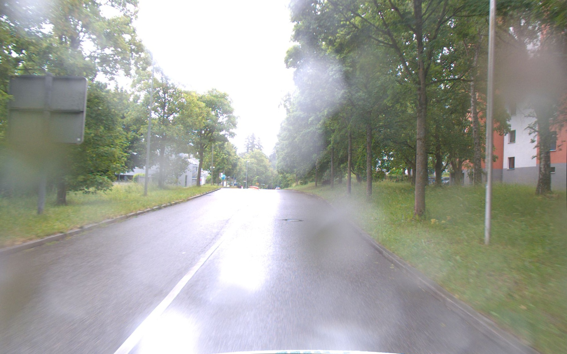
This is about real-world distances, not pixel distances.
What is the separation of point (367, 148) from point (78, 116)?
62.3ft

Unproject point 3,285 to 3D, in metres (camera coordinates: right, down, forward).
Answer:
(-3.68, 1.37, 6.17)

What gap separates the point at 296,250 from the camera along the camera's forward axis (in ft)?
31.3

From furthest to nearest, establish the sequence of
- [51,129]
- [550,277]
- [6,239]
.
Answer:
[51,129] → [6,239] → [550,277]

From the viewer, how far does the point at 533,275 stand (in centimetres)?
647

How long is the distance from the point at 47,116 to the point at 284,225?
791 centimetres

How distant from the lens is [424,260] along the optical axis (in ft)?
26.1

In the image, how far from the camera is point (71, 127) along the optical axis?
14776 mm

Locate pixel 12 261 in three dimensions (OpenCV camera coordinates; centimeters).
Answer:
(-465, 141, 804)

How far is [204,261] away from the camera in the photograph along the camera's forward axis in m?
8.12

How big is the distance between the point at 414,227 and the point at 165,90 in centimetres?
3246

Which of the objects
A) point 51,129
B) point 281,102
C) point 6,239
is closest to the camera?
point 6,239

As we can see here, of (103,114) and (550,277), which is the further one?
(103,114)

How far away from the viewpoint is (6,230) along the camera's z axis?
9807 millimetres

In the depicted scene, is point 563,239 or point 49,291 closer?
point 49,291

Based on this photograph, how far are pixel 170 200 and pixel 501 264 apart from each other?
1938cm

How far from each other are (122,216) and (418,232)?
9783 mm

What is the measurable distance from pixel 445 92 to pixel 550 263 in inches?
907

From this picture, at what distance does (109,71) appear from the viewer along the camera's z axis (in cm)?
2165

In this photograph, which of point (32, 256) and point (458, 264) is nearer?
point (458, 264)

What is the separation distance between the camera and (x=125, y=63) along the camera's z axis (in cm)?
2363

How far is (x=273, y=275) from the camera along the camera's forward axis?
7175 mm

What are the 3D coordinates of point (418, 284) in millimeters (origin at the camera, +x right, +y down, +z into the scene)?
(1902, 1539, 6963)
